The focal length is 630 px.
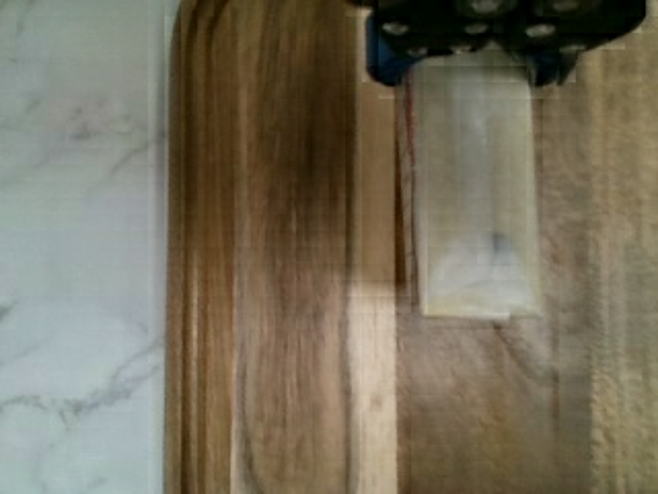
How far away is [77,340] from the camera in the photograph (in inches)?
10.61

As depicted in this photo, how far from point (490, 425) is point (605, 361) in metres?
0.049

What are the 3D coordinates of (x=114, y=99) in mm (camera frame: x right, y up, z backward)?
(-92, 63, -271)

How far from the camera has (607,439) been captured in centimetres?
23.9

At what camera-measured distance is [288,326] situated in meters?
0.248

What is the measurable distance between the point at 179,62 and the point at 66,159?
2.54 inches

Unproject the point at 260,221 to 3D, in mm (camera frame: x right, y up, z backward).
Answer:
(-27, 10, -251)

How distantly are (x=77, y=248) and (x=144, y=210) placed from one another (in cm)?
3.3

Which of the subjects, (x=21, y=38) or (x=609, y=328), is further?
(x=21, y=38)

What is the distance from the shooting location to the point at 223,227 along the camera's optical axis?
9.94 inches

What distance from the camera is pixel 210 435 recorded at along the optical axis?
0.249m

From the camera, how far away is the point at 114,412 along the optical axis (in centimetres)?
26.7

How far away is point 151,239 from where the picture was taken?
0.874 feet

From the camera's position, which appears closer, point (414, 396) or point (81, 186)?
point (414, 396)

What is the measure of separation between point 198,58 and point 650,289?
0.198 m

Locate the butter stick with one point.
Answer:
[473, 196]

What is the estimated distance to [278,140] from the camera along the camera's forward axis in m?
0.252
